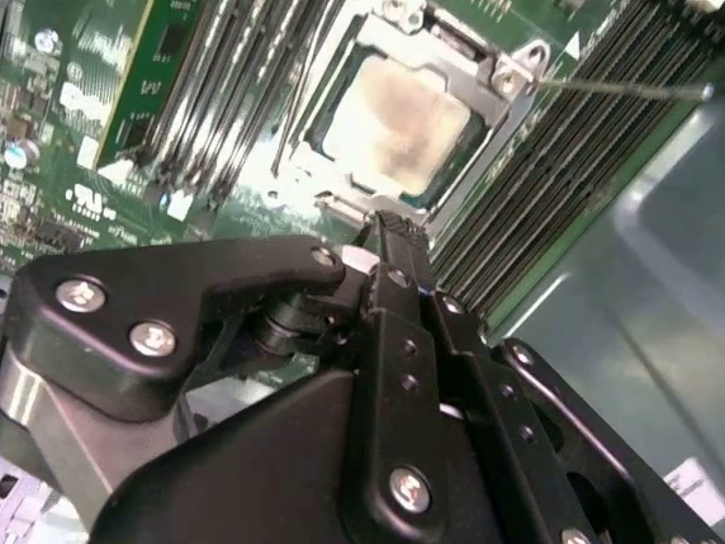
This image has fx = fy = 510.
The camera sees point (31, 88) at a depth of one hundred eighty millimetres.
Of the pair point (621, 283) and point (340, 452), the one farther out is point (621, 283).
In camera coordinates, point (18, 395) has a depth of sixty-seven millimetres.
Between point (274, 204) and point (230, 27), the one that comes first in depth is point (230, 27).
